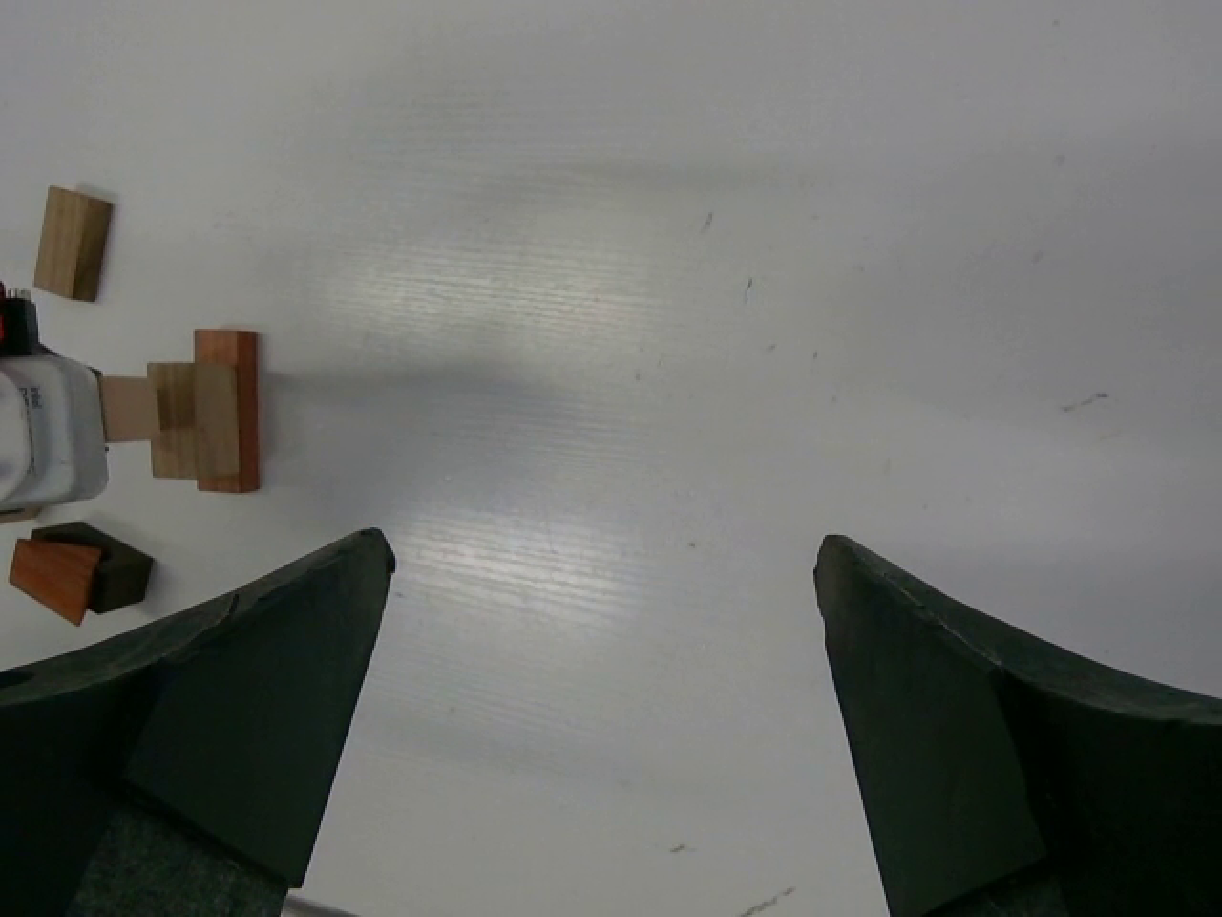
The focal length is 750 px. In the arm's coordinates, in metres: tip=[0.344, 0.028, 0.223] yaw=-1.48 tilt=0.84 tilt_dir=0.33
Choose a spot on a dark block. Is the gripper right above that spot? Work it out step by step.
Dark block: pixel (121, 581)
Spot straight below the gripper: (735, 464)
Offset right in the picture ≈ -0.352 m
Offset up in the picture ≈ -0.073 m
Picture right, in the arm's axes = (cos(yaw), sin(yaw)) = (cos(-1.48), sin(-1.48)) = (0.091, -0.996)
Picture up, in the arm's axes = (-sin(yaw), cos(yaw)) = (0.996, 0.091)
Move = offset right * picture right + offset up * picture up = -0.352 * (0.091, -0.996) + (-0.073) * (0.996, 0.091) = (-0.105, 0.344) m
Target = tip + move = (0.344, 0.028) + (-0.105, 0.344) = (0.239, 0.372) m
Length of the move = sqrt((-0.105)^2 + 0.344^2) = 0.360 m
Lined up (within 0.02 m)? 0.360 >= 0.02, so no
